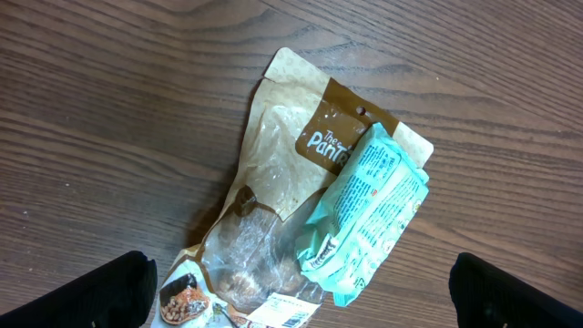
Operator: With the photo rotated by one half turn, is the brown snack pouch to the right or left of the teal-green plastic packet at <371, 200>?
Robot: right
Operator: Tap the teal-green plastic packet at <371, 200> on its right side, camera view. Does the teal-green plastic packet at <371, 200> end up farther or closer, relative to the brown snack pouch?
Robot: closer
